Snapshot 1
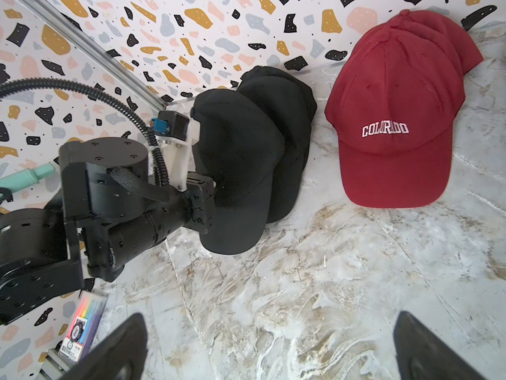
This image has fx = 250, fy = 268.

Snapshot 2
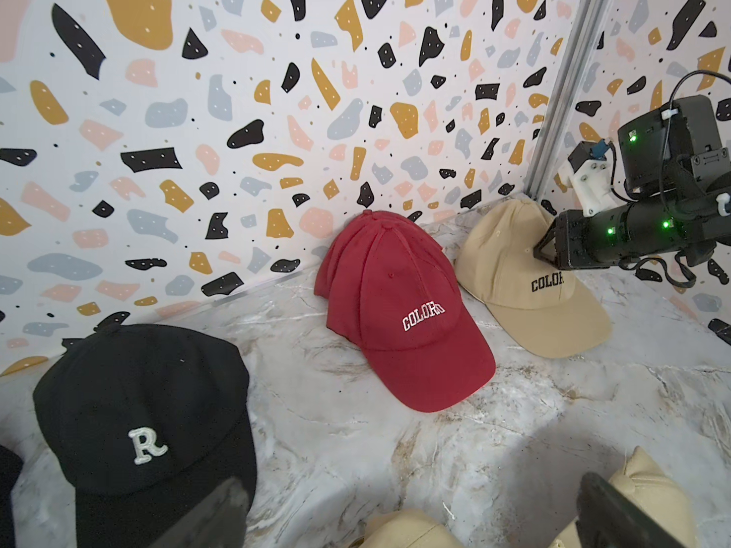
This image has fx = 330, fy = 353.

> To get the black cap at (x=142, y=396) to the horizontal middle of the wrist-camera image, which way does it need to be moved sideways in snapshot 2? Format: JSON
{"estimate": "right"}
